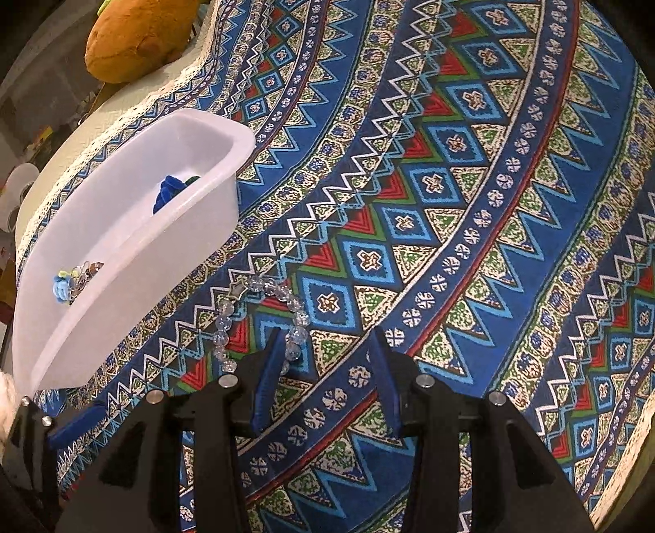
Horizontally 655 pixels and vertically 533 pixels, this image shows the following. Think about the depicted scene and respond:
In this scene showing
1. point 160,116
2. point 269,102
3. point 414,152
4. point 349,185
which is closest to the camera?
point 414,152

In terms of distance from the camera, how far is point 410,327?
13.1cm

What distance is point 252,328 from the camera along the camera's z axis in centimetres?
14.2

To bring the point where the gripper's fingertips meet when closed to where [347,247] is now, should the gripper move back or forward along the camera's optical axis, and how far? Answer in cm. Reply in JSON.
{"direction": "forward", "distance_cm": 3.1}

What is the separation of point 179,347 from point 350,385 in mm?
111

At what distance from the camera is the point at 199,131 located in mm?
171

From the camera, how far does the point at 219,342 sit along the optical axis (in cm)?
13.4

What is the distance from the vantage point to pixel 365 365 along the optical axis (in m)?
0.125

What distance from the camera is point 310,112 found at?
197 millimetres

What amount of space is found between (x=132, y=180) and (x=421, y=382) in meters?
0.320

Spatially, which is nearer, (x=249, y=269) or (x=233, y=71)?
(x=249, y=269)

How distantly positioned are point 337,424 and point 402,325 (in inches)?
2.52

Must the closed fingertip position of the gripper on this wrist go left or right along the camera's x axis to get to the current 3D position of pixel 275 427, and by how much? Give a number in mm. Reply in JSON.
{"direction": "left", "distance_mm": 27}

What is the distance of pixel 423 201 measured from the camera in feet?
0.525

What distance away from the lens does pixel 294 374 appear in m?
0.126

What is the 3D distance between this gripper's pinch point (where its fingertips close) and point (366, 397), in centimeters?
3.6

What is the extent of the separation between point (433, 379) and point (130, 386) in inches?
7.56

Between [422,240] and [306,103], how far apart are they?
6.51 inches

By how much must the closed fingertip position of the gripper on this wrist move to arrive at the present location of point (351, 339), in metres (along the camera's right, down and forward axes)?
(0.013, 0.000, 0.003)

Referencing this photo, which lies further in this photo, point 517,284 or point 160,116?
point 160,116

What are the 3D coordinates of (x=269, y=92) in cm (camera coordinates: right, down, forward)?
(-6.1, -19.8, 22.0)

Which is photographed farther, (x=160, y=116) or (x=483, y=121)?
(x=160, y=116)

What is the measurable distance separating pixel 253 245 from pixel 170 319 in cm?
8.1

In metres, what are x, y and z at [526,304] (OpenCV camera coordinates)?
(0.128, 0.020, 0.121)

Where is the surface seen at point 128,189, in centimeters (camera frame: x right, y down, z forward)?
(-22.6, -9.6, 21.2)

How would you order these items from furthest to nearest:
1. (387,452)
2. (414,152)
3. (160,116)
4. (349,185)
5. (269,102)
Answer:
(160,116) → (269,102) → (349,185) → (414,152) → (387,452)

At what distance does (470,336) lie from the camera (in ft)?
0.399
